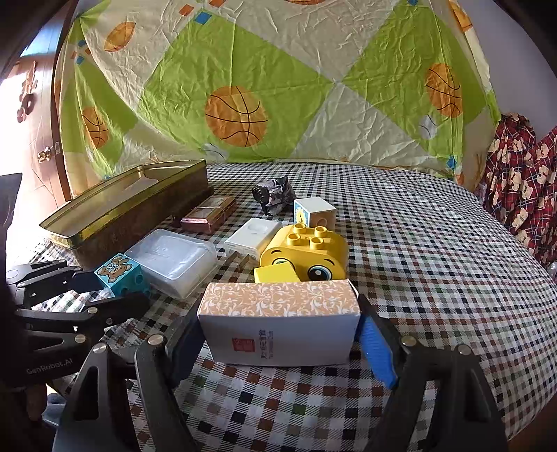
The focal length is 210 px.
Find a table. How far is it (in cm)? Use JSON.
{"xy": [435, 250], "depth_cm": 19.5}
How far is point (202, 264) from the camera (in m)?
0.158
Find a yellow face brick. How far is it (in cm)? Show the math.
Position in the image: (306, 253)
Edges: (264, 250), (348, 254)
Apparent size = √((348 − 264)² + (254 − 250)²) = 84 px
Actual size ≈ 5.9 cm
Distance = focal length × actual size / apparent size = 210 × 5.9 / 84 = 14.8 cm
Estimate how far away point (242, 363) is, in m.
0.102
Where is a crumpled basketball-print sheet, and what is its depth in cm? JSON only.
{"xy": [278, 87], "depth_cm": 39.5}
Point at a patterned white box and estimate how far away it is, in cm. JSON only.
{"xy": [278, 320], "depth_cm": 8.9}
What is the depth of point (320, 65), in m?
0.359
